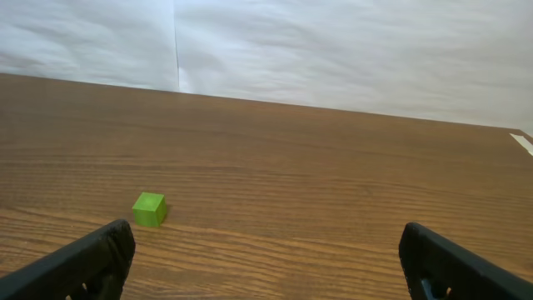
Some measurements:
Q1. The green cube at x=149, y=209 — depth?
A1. 11.5 inches

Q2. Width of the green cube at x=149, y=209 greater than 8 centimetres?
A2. no

